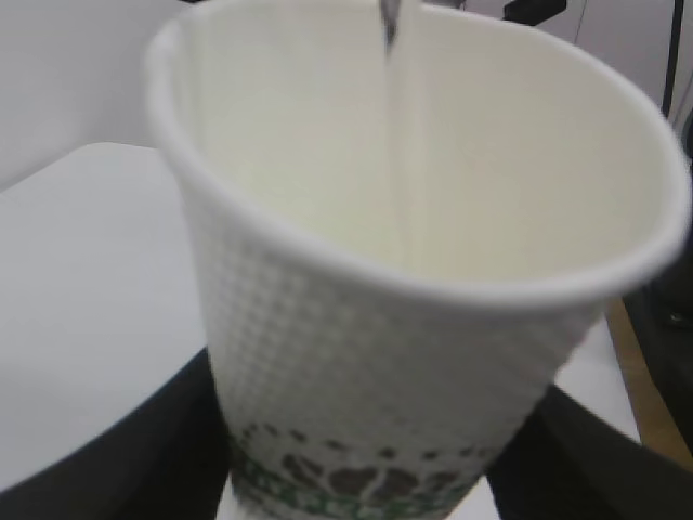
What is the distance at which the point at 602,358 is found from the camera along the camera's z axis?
1.241ft

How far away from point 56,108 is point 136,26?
0.141 m

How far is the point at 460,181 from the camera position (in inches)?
4.57

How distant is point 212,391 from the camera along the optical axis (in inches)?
3.94

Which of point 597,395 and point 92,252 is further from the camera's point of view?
point 92,252

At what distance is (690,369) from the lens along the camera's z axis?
1.153 feet

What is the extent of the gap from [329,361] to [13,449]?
12.32 inches

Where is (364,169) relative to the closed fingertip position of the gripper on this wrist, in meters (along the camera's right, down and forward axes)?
(0.002, -0.049, 0.002)

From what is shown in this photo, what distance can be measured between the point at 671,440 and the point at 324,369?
0.341 m

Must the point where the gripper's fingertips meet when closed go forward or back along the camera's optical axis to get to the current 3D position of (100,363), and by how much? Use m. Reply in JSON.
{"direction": "forward", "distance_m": 0.230}

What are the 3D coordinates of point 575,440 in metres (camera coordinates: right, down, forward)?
(0.034, 0.029, 0.079)

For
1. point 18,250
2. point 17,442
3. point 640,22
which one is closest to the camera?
point 17,442

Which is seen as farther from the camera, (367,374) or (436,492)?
(436,492)

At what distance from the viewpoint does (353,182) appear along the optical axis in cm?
12.4

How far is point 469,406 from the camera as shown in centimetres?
6.8

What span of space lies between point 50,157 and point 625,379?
59.6 centimetres

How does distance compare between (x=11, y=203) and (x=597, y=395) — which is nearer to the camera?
(x=597, y=395)

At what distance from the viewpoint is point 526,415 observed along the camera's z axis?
8.8cm

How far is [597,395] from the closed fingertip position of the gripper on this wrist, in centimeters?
28.6

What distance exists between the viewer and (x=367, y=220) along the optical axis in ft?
0.422

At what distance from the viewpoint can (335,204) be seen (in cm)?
12.4

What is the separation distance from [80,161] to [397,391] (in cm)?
62.8

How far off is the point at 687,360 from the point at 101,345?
39.4cm

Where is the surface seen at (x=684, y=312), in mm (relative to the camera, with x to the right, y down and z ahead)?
(246, 51, 392)

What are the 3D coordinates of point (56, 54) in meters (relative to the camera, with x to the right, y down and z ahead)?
(-0.303, -0.196, 0.563)

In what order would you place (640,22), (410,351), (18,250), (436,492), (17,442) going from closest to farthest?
1. (410,351)
2. (436,492)
3. (17,442)
4. (18,250)
5. (640,22)

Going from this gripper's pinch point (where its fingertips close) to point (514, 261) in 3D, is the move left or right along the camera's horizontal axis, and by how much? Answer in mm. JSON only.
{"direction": "right", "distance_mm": 31}
